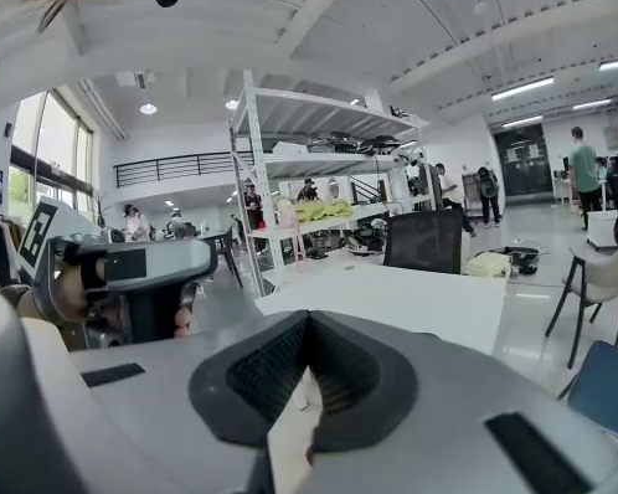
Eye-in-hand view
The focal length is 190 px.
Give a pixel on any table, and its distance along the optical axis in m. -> column 402, row 294, 0.6 m
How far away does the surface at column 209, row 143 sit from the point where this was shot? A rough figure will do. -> Relative to the camera, the surface at column 209, row 143 sits at a depth of 5.7 m.
